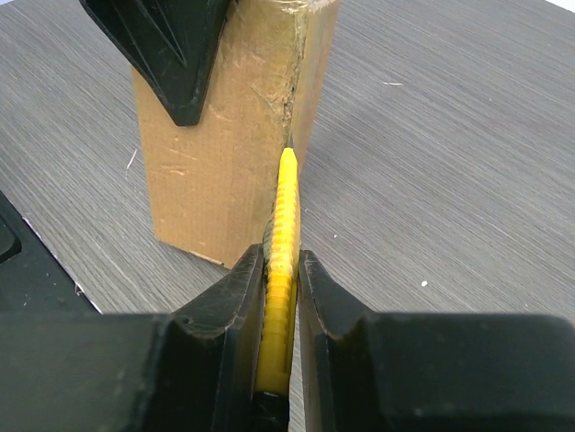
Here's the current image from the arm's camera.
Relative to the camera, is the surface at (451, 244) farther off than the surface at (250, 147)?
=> Yep.
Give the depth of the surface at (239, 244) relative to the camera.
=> About 24.3 centimetres.
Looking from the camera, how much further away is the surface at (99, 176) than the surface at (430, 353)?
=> About 28.9 centimetres.
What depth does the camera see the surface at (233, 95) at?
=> About 17.7 centimetres.
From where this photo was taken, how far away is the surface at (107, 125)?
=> About 35.2 centimetres.
